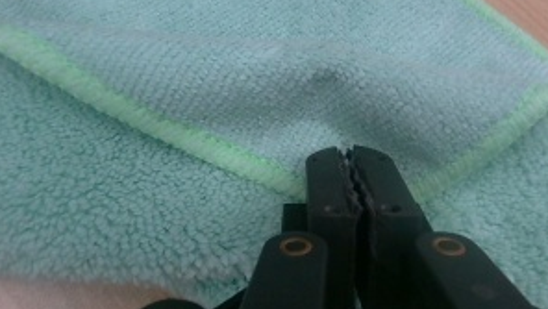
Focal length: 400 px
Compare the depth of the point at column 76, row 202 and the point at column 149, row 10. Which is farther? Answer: The point at column 149, row 10
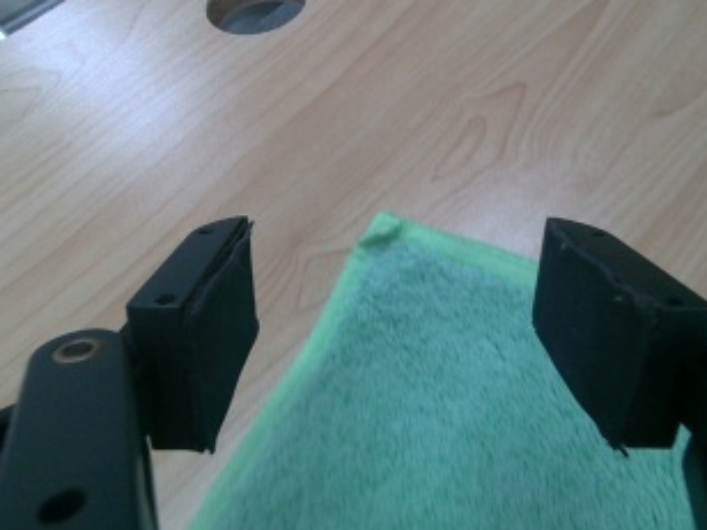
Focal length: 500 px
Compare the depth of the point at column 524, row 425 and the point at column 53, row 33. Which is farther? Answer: The point at column 53, row 33
